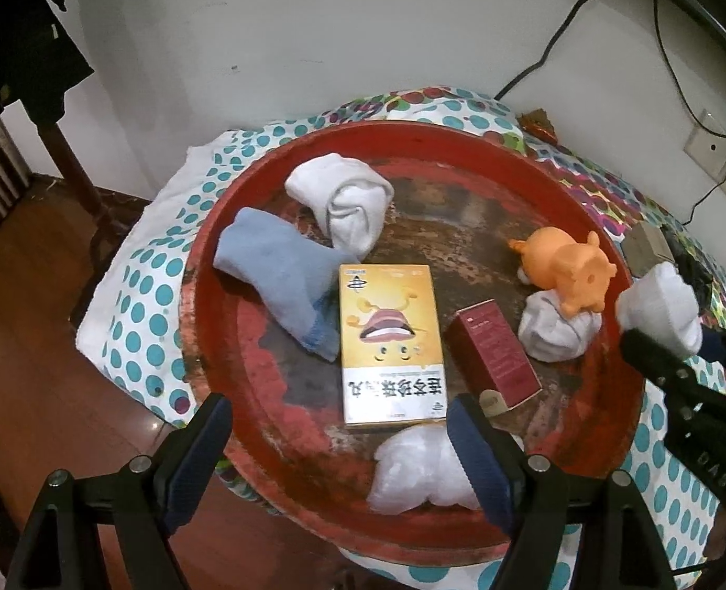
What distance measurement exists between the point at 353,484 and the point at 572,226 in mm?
275

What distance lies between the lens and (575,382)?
0.189 metres

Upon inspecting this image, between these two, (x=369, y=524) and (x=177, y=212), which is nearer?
(x=369, y=524)

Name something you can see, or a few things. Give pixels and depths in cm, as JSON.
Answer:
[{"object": "folded sock", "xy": [278, 275], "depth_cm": 16.8}, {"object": "plastic wad", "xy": [420, 474], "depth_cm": 12.4}, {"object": "tray", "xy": [216, 249], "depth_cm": 18.7}, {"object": "bedcover", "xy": [142, 312], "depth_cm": 31.0}, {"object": "toy", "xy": [569, 270], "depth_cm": 16.8}, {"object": "tall box", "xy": [391, 343], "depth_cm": 15.9}]

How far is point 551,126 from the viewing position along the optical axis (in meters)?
0.359

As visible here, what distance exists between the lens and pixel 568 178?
32.3 cm

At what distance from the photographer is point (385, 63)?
384 mm

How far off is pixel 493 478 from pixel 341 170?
0.193m

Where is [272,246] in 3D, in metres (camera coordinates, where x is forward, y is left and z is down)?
(0.169, 0.049, -0.027)

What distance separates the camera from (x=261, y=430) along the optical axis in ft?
0.523

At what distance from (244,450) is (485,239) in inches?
8.98

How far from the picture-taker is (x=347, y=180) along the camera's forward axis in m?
0.198

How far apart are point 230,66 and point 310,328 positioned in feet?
1.854

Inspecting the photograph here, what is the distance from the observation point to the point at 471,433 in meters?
0.088

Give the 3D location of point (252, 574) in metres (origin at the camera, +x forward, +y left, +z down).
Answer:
(0.533, 0.257, 0.680)

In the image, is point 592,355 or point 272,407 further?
point 592,355

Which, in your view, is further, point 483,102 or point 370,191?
point 483,102

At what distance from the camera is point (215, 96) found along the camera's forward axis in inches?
20.28
